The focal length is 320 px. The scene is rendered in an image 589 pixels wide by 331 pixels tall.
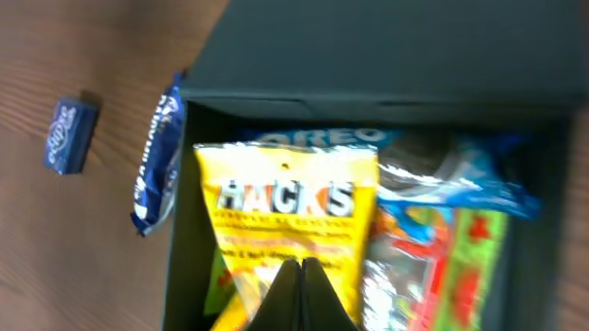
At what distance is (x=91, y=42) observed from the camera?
13.80 inches

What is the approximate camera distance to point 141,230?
0.276 meters

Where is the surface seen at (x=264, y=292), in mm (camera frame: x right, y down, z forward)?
(-18, 76, 187)

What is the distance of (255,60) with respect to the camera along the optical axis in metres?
0.179

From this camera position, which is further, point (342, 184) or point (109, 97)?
point (109, 97)

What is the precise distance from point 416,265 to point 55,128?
14.39 inches

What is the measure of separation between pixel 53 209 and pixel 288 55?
1.157 ft

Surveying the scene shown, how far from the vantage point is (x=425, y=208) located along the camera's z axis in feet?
0.579

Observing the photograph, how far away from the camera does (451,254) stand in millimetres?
174

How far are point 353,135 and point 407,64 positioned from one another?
0.048 meters

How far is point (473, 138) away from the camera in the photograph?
162mm

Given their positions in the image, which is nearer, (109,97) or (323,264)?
(323,264)

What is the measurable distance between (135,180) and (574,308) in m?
0.354

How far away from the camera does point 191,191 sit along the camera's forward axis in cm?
20.3

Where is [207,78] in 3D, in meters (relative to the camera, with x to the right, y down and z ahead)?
(-0.051, -0.051, 0.185)

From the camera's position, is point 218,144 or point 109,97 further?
point 109,97

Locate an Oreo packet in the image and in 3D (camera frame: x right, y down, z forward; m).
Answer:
(322, 137), at (0.017, -0.016, 0.186)

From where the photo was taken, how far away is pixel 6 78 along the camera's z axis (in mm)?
411
